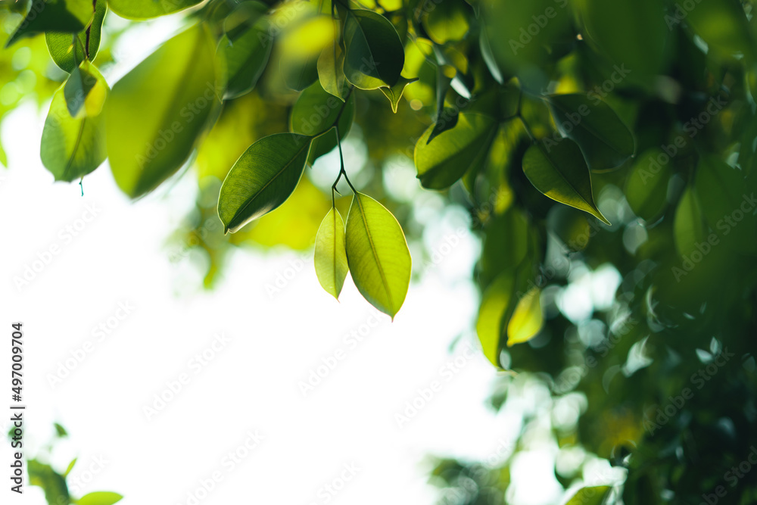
1. What is the longest measurement of the green leaf at (161, 110), in cm?
Around 7.0 cm.
2. How wide must the gripper open to fit around the green leaf at (161, 110), in cm?
Around 3.9 cm.
